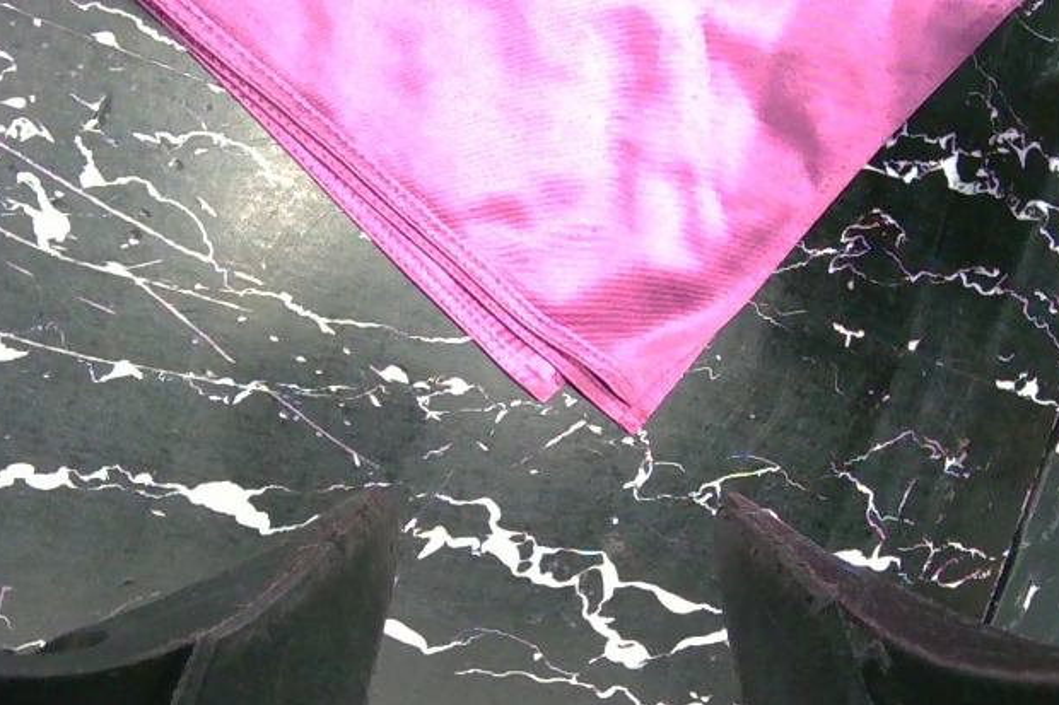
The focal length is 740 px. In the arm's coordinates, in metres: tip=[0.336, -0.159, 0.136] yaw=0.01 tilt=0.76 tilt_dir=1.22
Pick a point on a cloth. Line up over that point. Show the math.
Cloth: pixel (585, 154)
Going straight down, the gripper lands at: (448, 409)
Gap right in the image ≈ 0.049 m
Gap up in the image ≈ 0.089 m
Image right, in the arm's axes = (cos(yaw), sin(yaw)) = (cos(0.01), sin(0.01)) = (1.000, 0.010)
Image up, in the arm's axes = (-sin(yaw), cos(yaw)) = (-0.010, 1.000)
Move = gap right × image right + gap up × image up = 0.049 × (1.000, 0.010) + 0.089 × (-0.010, 1.000) = (0.048, 0.089) m
New position = tip + move = (0.336, -0.159) + (0.048, 0.089) = (0.384, -0.070) m
Distance to move = √(0.048² + 0.089²) = 0.101 m
Lined up already (within 0.02 m)? 0.101 ≥ 0.02, so no
